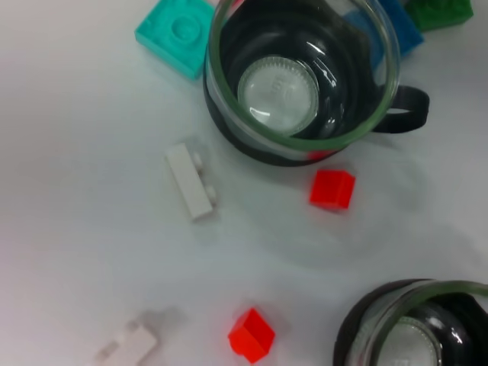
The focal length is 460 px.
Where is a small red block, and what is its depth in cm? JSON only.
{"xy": [252, 334], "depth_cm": 19.4}
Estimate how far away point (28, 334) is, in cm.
18.8
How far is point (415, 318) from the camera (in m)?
0.214
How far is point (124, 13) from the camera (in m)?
0.219
